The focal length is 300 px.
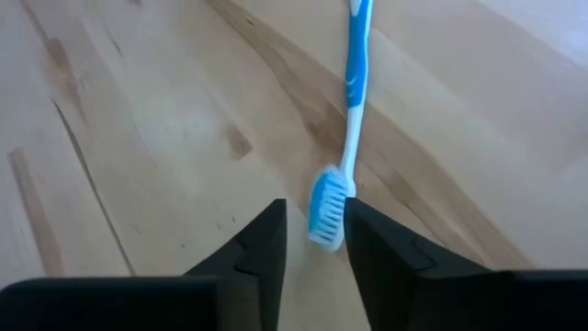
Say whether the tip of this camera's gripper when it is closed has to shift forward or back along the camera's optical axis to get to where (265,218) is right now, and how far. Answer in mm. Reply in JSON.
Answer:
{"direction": "back", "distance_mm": 20}

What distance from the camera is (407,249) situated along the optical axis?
0.227 feet

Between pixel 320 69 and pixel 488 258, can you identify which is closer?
pixel 488 258

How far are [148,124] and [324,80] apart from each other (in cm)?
10.4

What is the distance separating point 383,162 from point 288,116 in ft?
0.17

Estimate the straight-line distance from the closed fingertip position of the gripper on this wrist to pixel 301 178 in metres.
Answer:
0.04

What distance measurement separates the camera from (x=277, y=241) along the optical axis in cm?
7.7

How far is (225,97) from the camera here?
0.17 m

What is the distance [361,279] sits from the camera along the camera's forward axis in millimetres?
96

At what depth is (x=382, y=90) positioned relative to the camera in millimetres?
145

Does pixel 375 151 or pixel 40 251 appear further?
pixel 40 251

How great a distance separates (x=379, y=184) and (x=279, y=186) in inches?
1.82

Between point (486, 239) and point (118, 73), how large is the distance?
0.22 m

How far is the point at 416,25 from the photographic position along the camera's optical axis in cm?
15.1

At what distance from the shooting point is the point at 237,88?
165mm

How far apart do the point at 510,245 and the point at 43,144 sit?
25.8 centimetres

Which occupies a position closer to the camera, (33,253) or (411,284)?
(411,284)

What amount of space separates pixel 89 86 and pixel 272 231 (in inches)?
7.28

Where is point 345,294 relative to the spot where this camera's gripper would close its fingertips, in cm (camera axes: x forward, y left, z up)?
(1.4, -1.2, -3.5)

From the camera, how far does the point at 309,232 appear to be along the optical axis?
133mm

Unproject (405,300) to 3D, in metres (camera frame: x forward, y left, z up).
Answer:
(0.066, -0.025, -0.030)

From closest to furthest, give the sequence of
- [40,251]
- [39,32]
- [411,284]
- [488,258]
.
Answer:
[411,284] < [488,258] < [40,251] < [39,32]

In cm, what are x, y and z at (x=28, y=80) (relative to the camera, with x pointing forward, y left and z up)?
(21.0, 18.8, 5.9)

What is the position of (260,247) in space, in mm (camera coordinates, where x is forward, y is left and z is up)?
(70, 7, -20)

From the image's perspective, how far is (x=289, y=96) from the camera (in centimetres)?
15.6

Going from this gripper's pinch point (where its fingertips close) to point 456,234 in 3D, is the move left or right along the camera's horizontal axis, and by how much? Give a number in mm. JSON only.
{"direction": "right", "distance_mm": 56}

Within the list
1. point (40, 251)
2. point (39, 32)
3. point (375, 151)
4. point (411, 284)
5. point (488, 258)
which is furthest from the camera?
point (39, 32)
